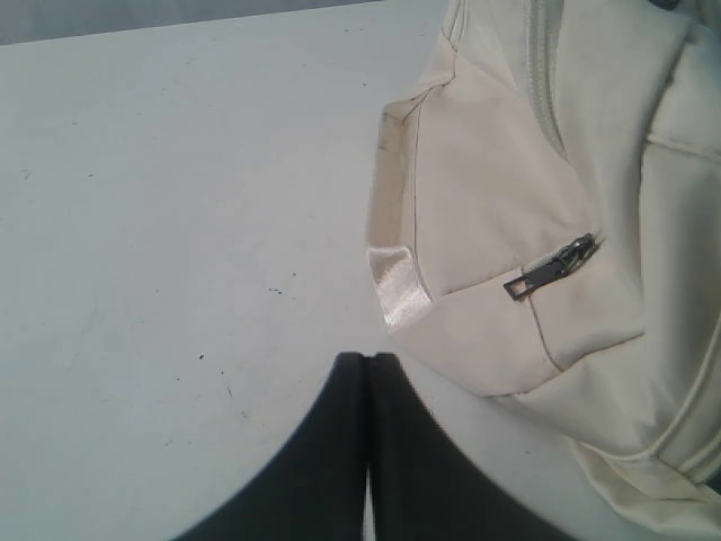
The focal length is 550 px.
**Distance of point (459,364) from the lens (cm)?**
25.4 cm

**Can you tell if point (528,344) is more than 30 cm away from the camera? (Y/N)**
N

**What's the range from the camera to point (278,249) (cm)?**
35.5 cm

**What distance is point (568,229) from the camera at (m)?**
0.239 m

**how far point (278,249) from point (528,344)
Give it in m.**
0.183 m

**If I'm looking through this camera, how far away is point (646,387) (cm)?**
17.4 cm

